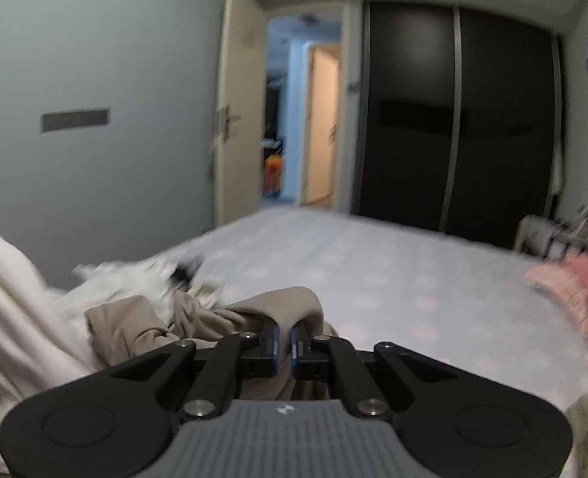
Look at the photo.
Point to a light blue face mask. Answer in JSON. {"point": null}
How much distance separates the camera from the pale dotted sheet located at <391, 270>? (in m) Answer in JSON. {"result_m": 0.95}
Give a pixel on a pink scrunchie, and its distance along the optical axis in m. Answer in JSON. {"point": null, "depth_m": null}
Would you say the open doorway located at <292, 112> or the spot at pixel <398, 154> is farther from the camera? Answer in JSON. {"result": "open doorway located at <292, 112>"}
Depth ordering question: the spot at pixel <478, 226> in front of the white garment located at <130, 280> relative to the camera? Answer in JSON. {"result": false}
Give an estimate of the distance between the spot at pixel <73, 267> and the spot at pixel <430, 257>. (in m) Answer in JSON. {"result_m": 1.77}
